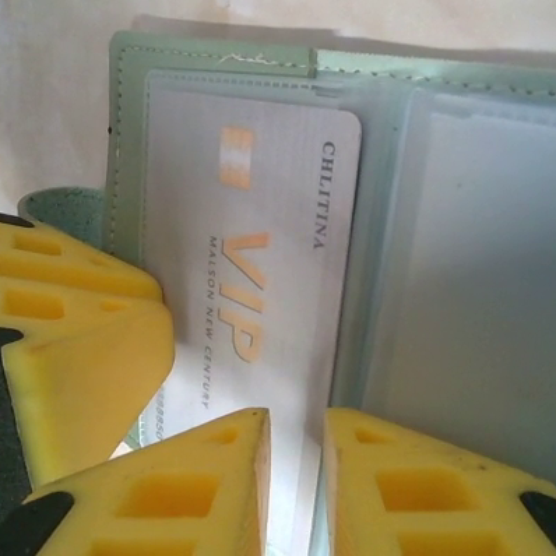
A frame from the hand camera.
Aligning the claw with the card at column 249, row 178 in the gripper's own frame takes 0.3 inches left and 1.5 inches up.
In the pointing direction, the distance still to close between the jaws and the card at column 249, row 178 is 1.0 inches.
